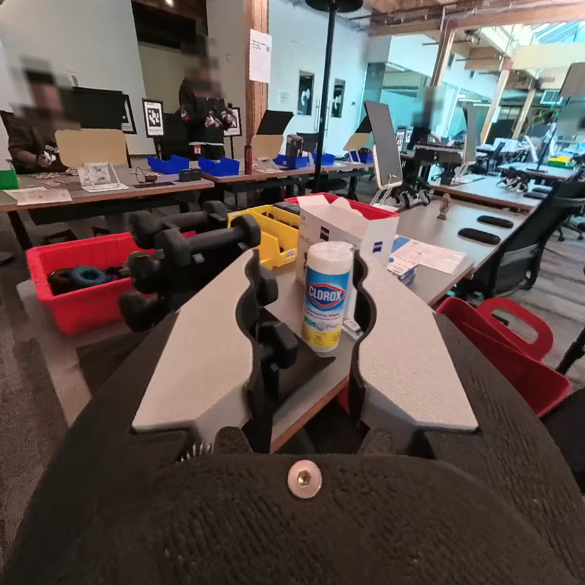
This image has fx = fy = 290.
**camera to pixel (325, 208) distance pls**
Around 781 mm.

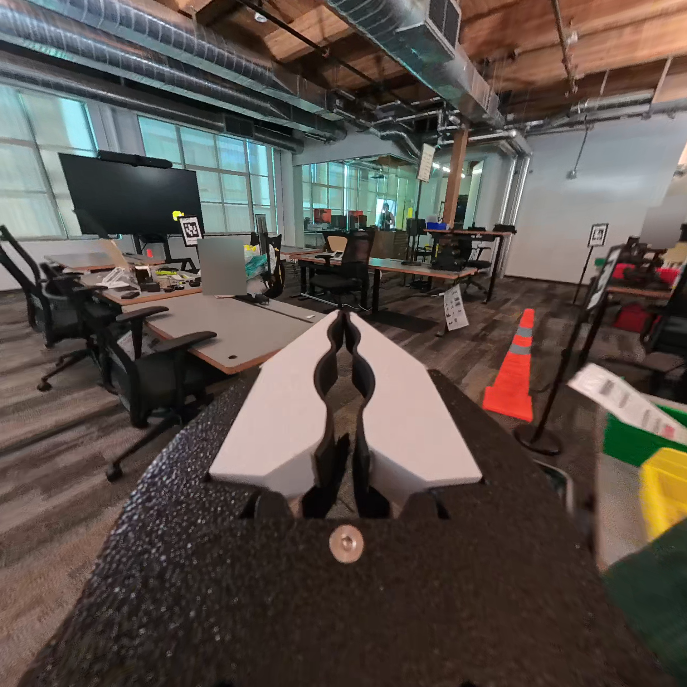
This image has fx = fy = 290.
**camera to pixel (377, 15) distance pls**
Around 2174 mm.

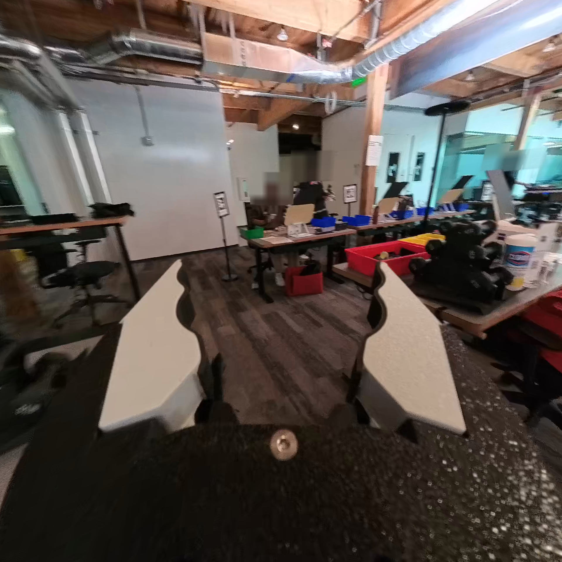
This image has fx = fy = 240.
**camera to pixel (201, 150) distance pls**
Around 4489 mm.

